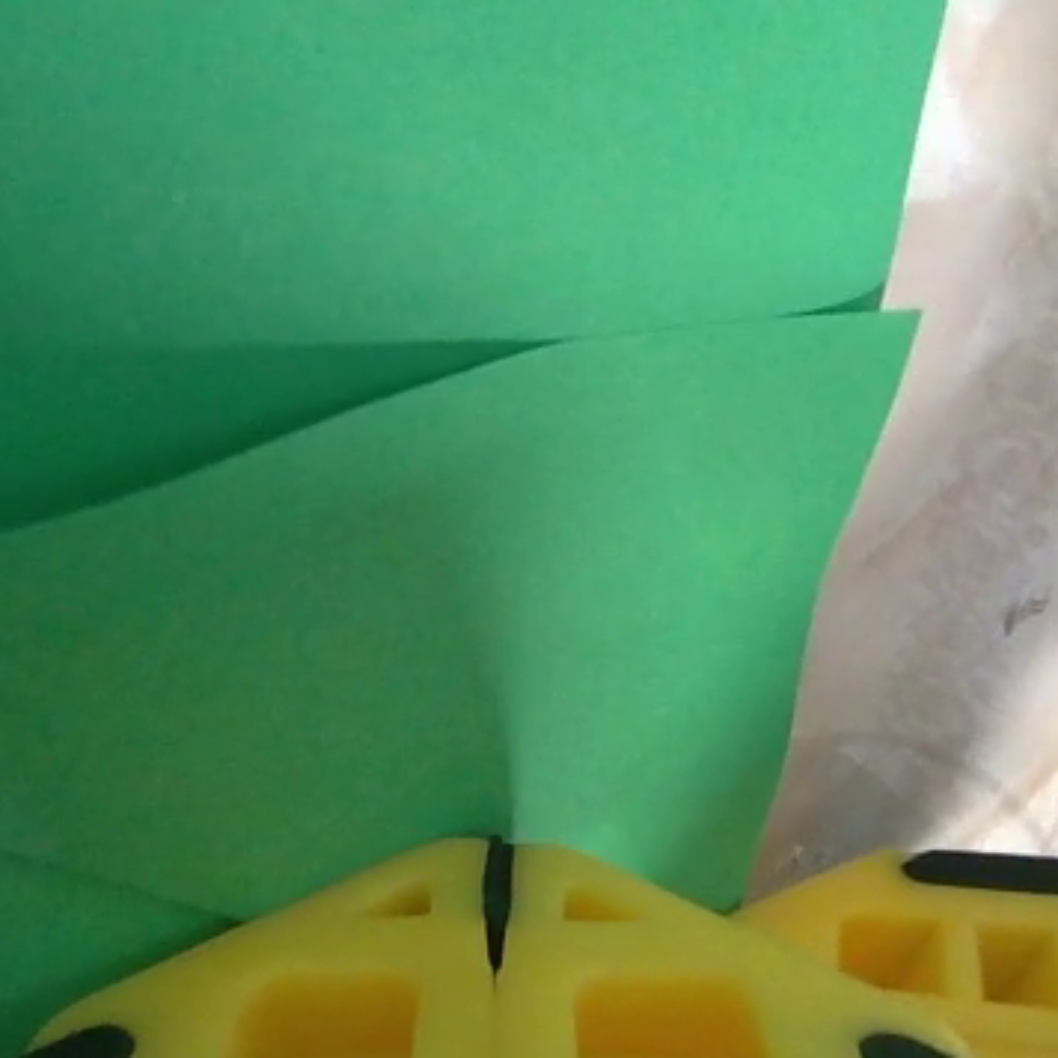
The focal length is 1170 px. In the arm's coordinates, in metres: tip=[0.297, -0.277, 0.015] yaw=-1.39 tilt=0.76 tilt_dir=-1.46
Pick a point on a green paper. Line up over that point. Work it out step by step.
Green paper: at (500, 601)
Where the gripper would land: (475, 889)
Offset right in the image ≈ 0.002 m
Offset up in the image ≈ 0.028 m
Image right, in the arm's axes = (cos(yaw), sin(yaw)) = (cos(-1.39), sin(-1.39)) = (0.180, -0.984)
Image up, in the arm's axes = (-sin(yaw), cos(yaw)) = (0.984, 0.180)
Move = offset right × image right + offset up × image up = 0.002 × (0.180, -0.984) + 0.028 × (0.984, 0.180) = (0.028, 0.003) m
Goal = tip + move = (0.297, -0.277) + (0.028, 0.003) = (0.325, -0.274) m
Distance to move = √(0.028² + 0.003²) = 0.028 m
Already lined up (within 0.02 m)? 0.028 ≥ 0.02, so no
